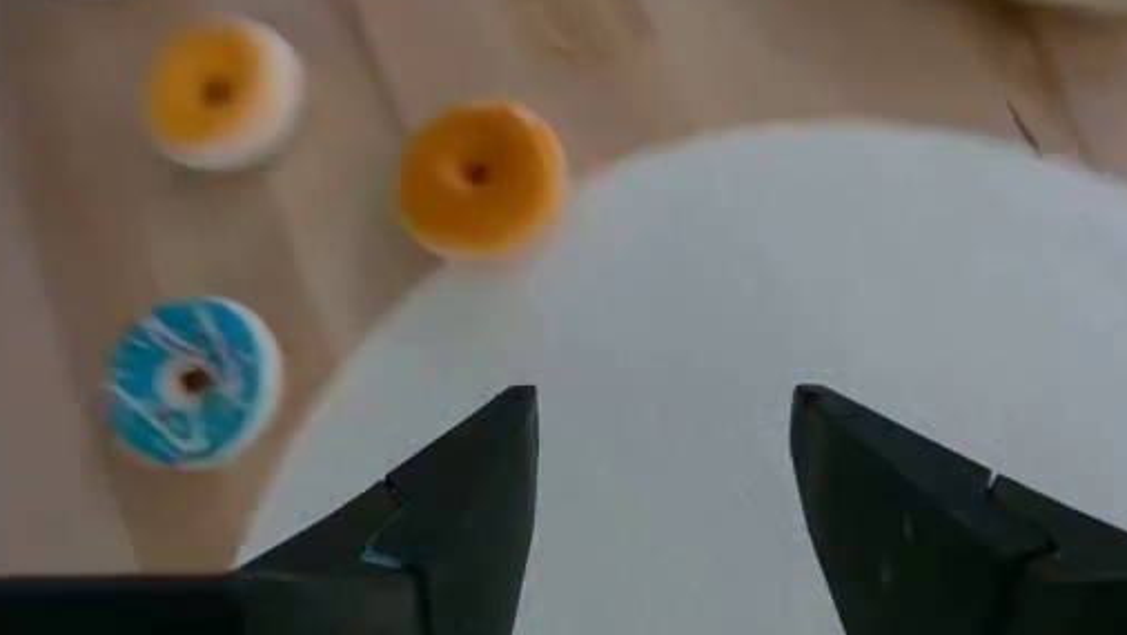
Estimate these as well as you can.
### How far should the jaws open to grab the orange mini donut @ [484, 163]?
It's about 4.7 cm across.

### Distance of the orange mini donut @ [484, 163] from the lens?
Looks like 21.0 cm.

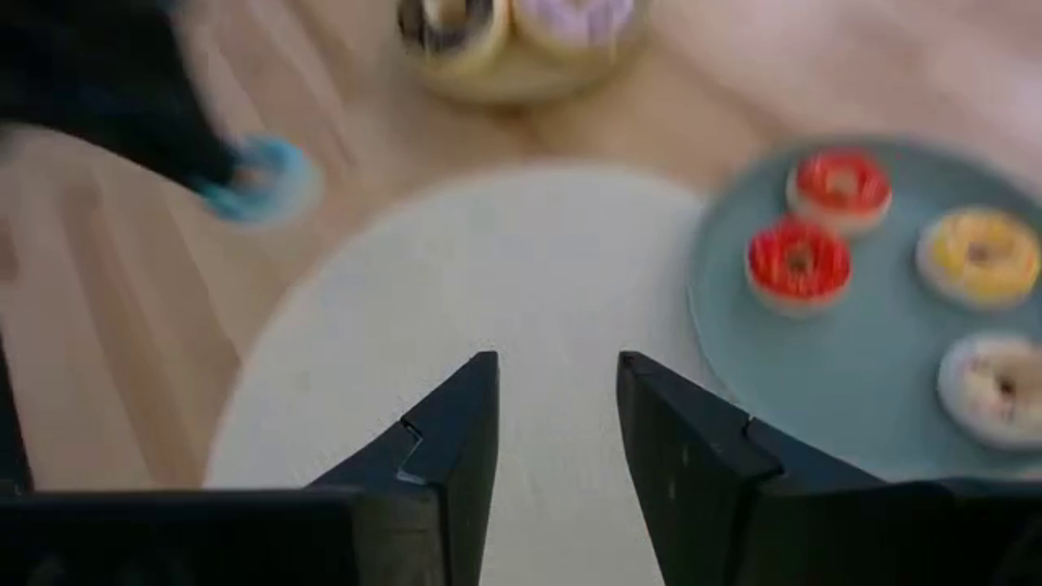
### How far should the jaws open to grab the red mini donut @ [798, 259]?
It's about 4.9 cm across.

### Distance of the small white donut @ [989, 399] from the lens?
Looks like 23.0 cm.

